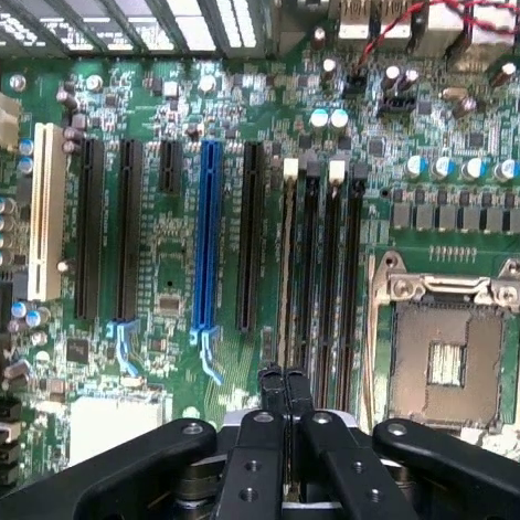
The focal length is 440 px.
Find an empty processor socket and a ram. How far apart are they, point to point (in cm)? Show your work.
Empty processor socket: at (449, 360), depth ≈ 20.3 cm
Ram: at (289, 256), depth ≈ 20.9 cm
Offset in the image plane ≈ 8.9 cm
Depth offset = 20.9 - 20.3 = 0.6 cm
Distance = √(offset in the image plane² + depth offset²) = √(8.9² + 0.6²) = 8.9 cm
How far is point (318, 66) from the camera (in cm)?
20.9
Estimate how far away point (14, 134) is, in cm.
22.1
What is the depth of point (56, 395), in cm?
22.5
